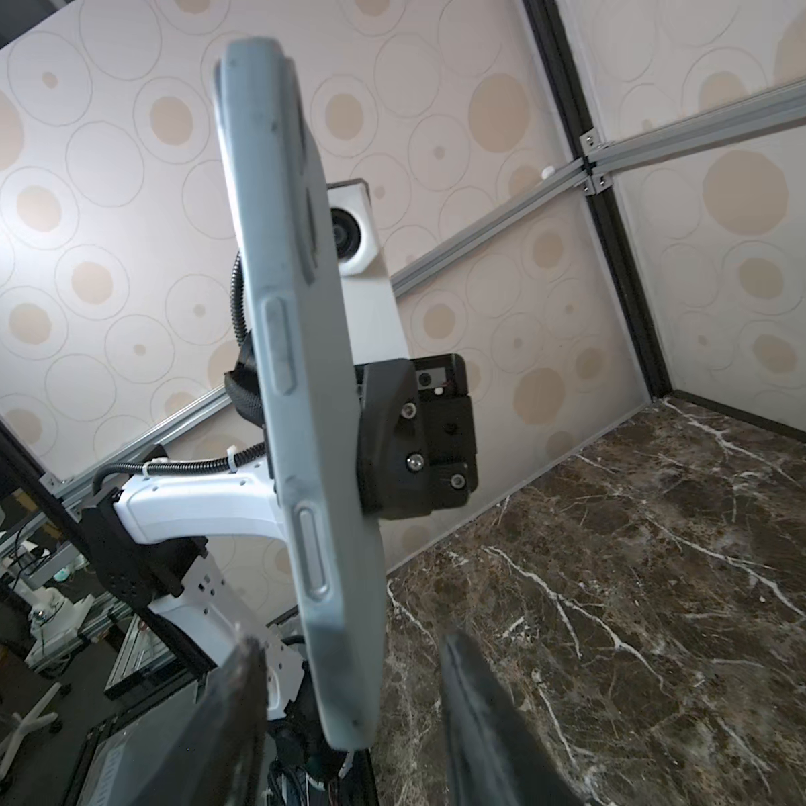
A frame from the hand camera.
The gripper needs to line up with the case seen at (301, 418); what side-to-side move does that take? No need to be exact. Answer: 1 cm left
